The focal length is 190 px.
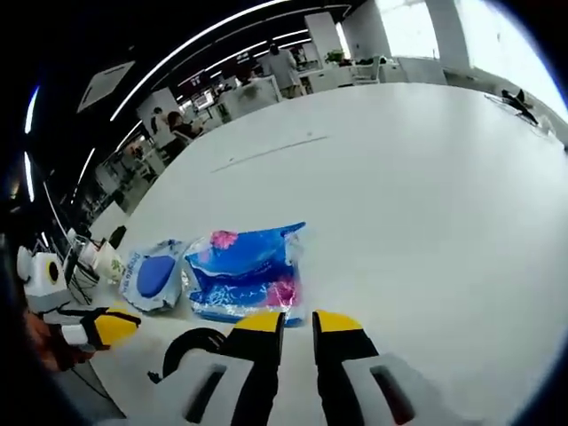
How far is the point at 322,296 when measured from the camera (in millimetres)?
152

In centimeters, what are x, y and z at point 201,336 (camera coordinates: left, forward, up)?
(9.3, 14.6, -11.5)

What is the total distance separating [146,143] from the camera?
3.016m

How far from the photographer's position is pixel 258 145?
442mm

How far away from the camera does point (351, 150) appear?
0.955ft

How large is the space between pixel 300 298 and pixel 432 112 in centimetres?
53.5

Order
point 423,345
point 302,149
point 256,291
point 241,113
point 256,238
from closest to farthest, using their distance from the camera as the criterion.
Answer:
point 423,345
point 256,291
point 256,238
point 302,149
point 241,113

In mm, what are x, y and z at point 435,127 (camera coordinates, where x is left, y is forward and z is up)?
(-301, 273, 203)

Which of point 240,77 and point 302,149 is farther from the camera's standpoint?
point 240,77

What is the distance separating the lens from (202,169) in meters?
0.474

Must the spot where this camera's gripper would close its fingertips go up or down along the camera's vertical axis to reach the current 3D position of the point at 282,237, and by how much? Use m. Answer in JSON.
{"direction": "up", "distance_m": 0.040}

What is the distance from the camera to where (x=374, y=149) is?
0.272 m

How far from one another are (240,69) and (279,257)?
3352mm

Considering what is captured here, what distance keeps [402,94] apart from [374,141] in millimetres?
436

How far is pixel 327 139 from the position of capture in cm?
34.3

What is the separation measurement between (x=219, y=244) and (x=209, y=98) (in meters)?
3.646

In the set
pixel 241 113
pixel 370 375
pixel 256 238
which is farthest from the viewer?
pixel 241 113

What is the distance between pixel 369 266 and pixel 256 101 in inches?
100.75

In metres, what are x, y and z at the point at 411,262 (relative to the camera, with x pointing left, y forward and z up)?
(-0.105, 0.142, -0.035)

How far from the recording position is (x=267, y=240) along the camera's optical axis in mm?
209

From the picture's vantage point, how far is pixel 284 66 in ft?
5.995

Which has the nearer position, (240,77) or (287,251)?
(287,251)

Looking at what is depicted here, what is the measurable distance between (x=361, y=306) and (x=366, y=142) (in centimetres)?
27.6

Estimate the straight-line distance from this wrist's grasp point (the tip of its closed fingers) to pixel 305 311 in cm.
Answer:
2.9

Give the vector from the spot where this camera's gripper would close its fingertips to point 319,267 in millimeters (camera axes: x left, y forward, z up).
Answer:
(-13, 44, 13)

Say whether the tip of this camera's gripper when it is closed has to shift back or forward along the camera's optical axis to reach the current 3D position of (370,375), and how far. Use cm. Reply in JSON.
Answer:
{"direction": "back", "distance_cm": 8.5}

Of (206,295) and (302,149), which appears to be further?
(302,149)
